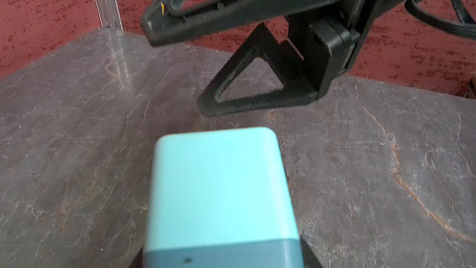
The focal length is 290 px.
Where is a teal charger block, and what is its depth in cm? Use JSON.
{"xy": [222, 263], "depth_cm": 7.0}
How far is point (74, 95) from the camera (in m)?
0.439
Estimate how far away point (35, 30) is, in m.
0.550
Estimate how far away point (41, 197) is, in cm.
29.6
